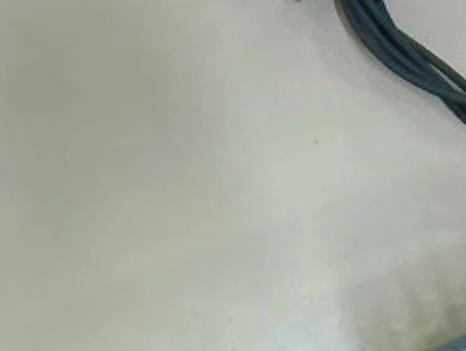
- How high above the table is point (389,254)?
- It's 0 mm up.
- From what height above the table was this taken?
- The camera is at 310 mm.
